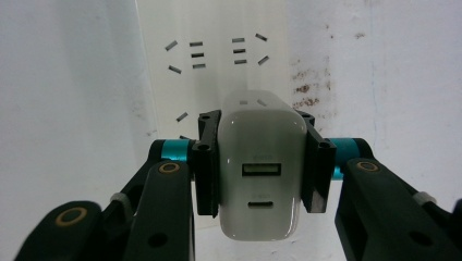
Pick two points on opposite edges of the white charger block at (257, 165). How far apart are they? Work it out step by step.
True size ≈ 3.1 cm
Endpoints: (220, 165), (302, 165)
Apparent size = 302 − 220 = 82 px
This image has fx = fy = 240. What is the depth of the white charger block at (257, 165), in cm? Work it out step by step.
Distance from the camera = focal length × true size ÷ apparent size = 240 × 3.1 ÷ 82 = 9.1 cm
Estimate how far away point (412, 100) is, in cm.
19.6
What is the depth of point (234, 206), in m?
0.09
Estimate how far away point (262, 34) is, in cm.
14.3
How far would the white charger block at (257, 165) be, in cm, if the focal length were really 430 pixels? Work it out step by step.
Distance from the camera = focal length × true size ÷ apparent size = 430 × 3.1 ÷ 82 = 16.3 cm
